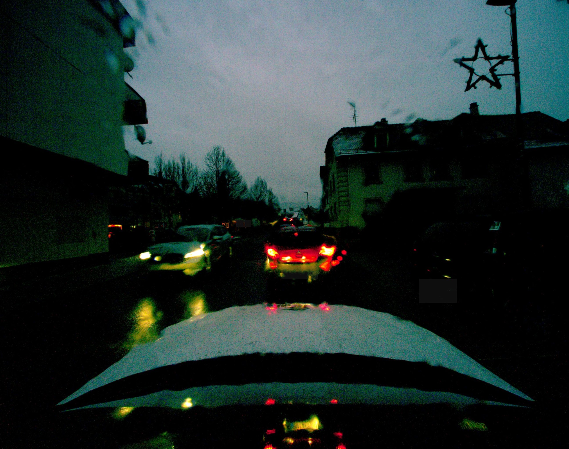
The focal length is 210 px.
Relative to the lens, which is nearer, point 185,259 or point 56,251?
point 185,259

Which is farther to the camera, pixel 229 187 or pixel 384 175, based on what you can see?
pixel 229 187

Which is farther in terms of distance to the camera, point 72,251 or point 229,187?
point 229,187

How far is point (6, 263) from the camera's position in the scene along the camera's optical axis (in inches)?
224

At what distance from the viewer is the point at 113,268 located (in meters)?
7.83

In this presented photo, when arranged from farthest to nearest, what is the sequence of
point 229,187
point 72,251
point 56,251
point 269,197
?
point 269,197 → point 229,187 → point 72,251 → point 56,251

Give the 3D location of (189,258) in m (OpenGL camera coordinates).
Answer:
(-2.95, -1.03, -6.34)

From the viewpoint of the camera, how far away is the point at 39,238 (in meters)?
6.52

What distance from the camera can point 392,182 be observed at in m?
16.3

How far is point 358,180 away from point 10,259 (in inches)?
684

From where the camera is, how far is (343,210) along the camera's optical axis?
1664 centimetres

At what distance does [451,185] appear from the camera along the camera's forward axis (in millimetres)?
15973

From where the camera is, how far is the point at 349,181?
16519 mm

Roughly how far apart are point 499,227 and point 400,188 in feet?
49.1

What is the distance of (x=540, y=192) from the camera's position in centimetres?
1418

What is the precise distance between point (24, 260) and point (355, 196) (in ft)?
54.9

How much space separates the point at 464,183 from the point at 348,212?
8.77 m

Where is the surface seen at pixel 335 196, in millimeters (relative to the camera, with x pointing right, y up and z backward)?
(4225, 2435, -19337)

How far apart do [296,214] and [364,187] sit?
46992 mm

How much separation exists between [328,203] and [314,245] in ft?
72.5

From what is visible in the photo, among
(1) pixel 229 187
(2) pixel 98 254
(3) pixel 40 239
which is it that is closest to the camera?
(3) pixel 40 239

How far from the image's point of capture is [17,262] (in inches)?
234

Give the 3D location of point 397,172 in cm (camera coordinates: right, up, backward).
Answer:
(830, 386, -1629)
